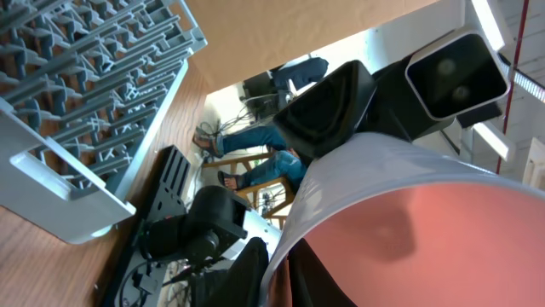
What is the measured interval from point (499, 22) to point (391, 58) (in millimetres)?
1013

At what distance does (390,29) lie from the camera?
319.6 cm

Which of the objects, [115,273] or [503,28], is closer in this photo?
[115,273]

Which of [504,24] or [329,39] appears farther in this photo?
[504,24]

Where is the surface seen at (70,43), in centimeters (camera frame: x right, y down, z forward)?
(-28.4, -15.3, 37.9)

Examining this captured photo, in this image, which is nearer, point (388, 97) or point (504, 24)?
point (388, 97)

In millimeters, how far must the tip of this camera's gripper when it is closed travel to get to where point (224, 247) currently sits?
286

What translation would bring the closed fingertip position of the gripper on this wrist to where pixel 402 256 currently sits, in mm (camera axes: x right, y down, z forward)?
(57, 12, 26)

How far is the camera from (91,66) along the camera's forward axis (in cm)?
39.1

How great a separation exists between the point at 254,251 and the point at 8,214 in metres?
0.322

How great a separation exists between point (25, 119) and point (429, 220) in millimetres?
387

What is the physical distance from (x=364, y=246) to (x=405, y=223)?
2.2cm

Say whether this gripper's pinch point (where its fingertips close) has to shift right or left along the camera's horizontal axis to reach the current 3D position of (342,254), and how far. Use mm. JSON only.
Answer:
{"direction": "right", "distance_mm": 33}

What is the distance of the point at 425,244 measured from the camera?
0.384ft

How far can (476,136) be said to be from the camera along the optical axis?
362.5cm

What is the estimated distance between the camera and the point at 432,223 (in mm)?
115

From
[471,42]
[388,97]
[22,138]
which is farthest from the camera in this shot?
[22,138]

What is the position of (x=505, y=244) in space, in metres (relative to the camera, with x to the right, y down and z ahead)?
(0.078, 0.031, 0.092)

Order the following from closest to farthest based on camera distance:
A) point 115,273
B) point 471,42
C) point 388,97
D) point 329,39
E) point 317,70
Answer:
point 471,42 → point 388,97 → point 115,273 → point 329,39 → point 317,70

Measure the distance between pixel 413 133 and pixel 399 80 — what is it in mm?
37

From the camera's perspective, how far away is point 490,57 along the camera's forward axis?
0.151 metres

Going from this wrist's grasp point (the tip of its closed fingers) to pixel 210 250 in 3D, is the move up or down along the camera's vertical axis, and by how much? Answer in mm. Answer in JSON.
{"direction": "down", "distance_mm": 88}

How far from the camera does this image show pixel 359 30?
0.735 metres

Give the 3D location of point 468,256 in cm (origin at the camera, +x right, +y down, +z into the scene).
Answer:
(7.5, 3.9, 10.5)

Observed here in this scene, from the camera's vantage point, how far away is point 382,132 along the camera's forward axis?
181 mm

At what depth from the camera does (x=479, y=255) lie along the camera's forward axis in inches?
4.00

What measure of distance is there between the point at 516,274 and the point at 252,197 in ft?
6.582
